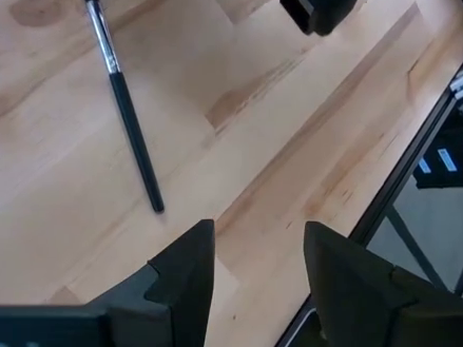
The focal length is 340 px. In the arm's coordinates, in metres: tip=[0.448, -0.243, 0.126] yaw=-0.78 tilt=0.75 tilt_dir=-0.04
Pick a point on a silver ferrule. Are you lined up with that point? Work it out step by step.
Silver ferrule: at (95, 11)
Spot straight below the gripper: (147, 231)
Gap right in the picture ≈ -0.036 m
Gap up in the picture ≈ 0.122 m
Picture right, in the arm's axes = (cos(yaw), sin(yaw)) = (cos(-0.78), sin(-0.78)) = (0.711, -0.703)
Picture up, in the arm's axes = (-sin(yaw), cos(yaw)) = (0.703, 0.711)
Move = gap right · picture right + gap up · picture up = -0.036 · (0.711, -0.703) + 0.122 · (0.703, 0.711) = (0.060, 0.112) m
Target = tip + move = (0.448, -0.243) + (0.060, 0.112) = (0.508, -0.131) m
Distance to move = √(0.060² + 0.112²) = 0.127 m
Lined up (within 0.02 m)? 0.127 ≥ 0.02, so no
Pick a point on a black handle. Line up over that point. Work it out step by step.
Black handle: at (120, 90)
Spot straight below the gripper: (147, 231)
Gap right in the picture ≈ -0.020 m
Gap up in the picture ≈ 0.079 m
Picture right, in the arm's axes = (cos(yaw), sin(yaw)) = (cos(-0.78), sin(-0.78)) = (0.711, -0.703)
Picture up, in the arm's axes = (-sin(yaw), cos(yaw)) = (0.703, 0.711)
Move = gap right · picture right + gap up · picture up = -0.020 · (0.711, -0.703) + 0.079 · (0.703, 0.711) = (0.041, 0.070) m
Target = tip + move = (0.448, -0.243) + (0.041, 0.070) = (0.489, -0.173) m
Distance to move = √(0.041² + 0.070²) = 0.081 m
Lined up before the move (within 0.02 m)? 0.081 ≥ 0.02, so no
